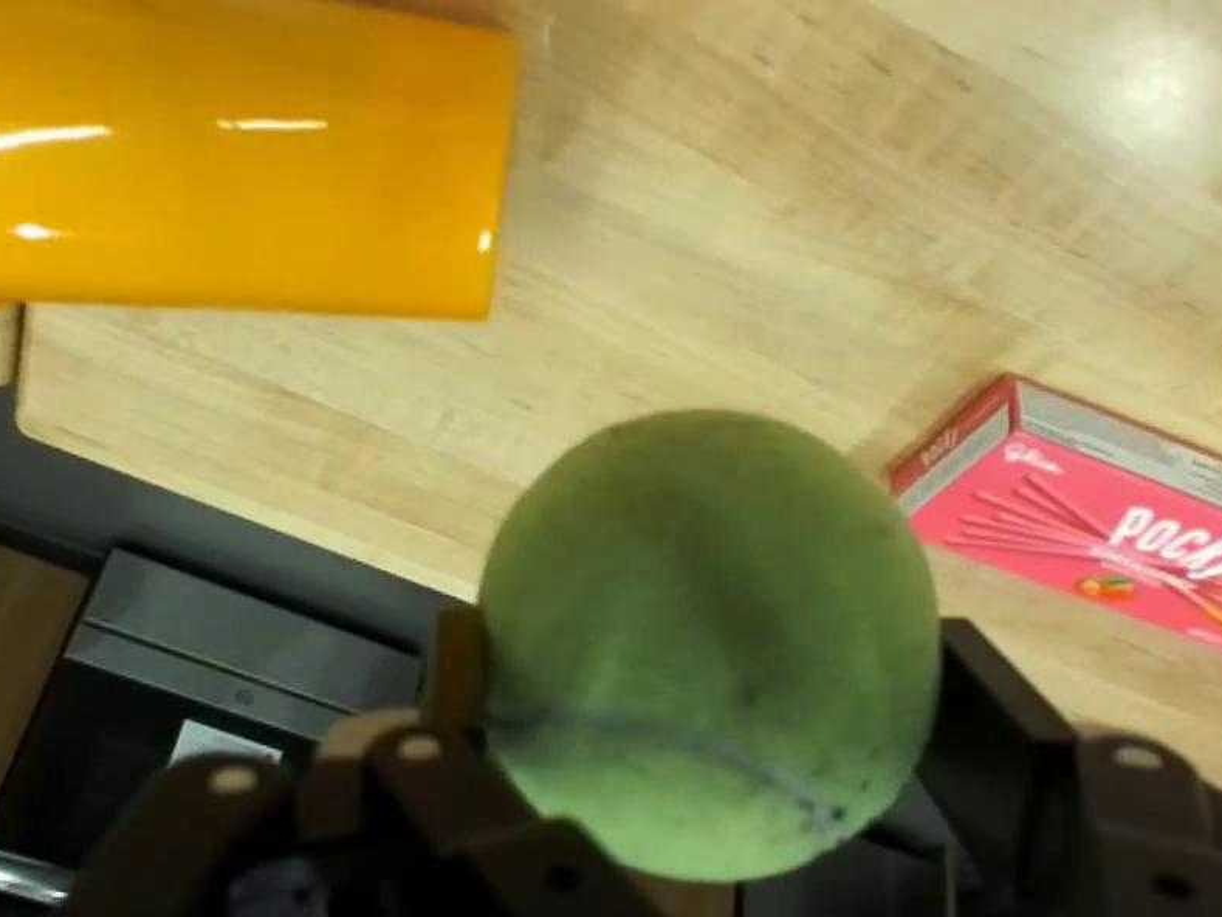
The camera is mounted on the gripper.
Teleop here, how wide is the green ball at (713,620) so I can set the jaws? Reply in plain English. The width across the green ball at (713,620) works out to 6 cm.
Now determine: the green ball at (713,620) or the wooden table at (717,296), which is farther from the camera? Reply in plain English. Of the green ball at (713,620) and the wooden table at (717,296), the camera is farther from the wooden table.
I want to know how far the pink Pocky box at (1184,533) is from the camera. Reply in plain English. Seen from the camera, the pink Pocky box at (1184,533) lies at a depth of 34 cm.
